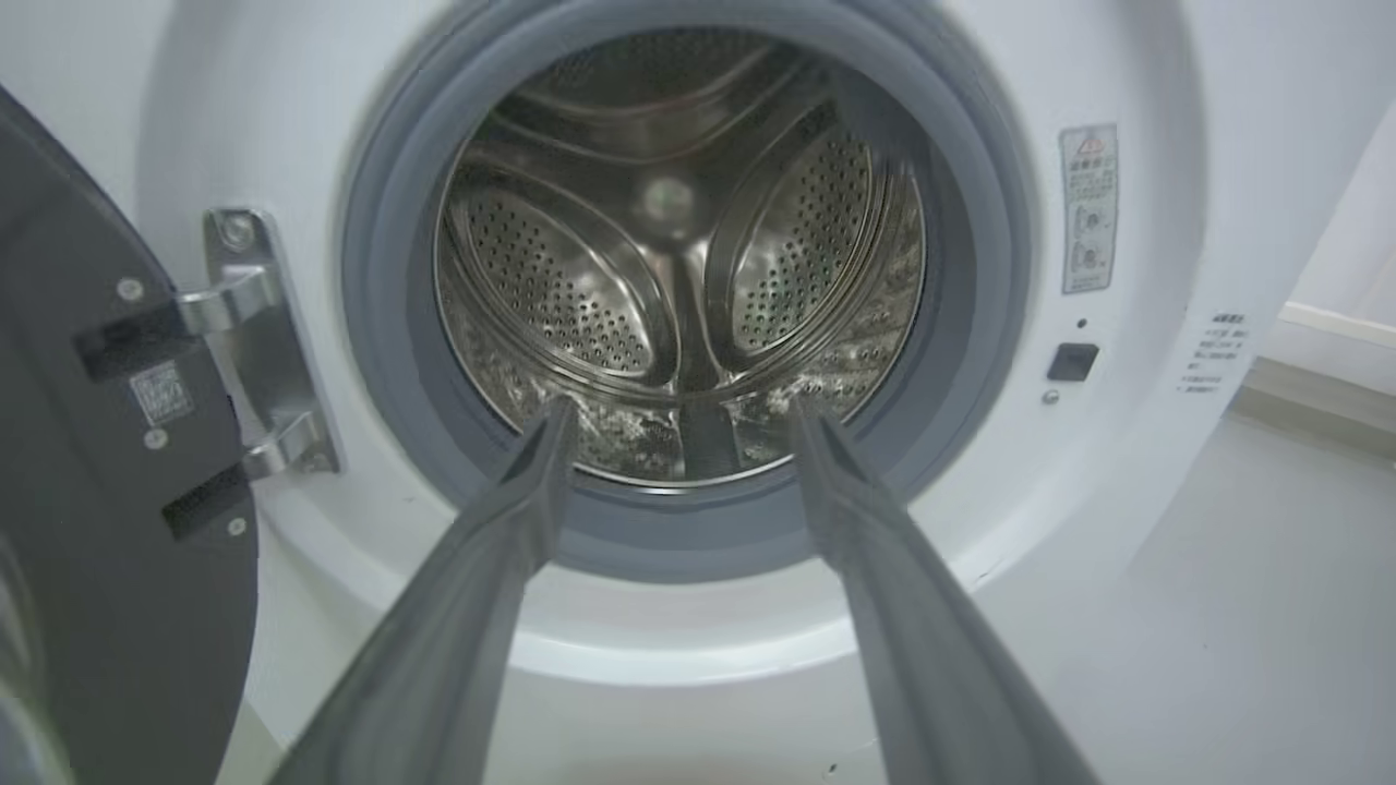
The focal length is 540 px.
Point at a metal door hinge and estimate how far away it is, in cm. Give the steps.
Location: (235, 312)
Edges: (210, 210), (282, 471)
Span in pixels = √((282 − 210)² + (471 − 210)²) = 271 px
Physical span ≈ 12.5 cm
Depth = focal length × physical span ÷ span in pixels = 540 × 12.5 ÷ 271 = 24.9 cm
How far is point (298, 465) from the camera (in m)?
0.29
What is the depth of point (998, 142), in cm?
23.5
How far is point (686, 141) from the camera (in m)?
0.59
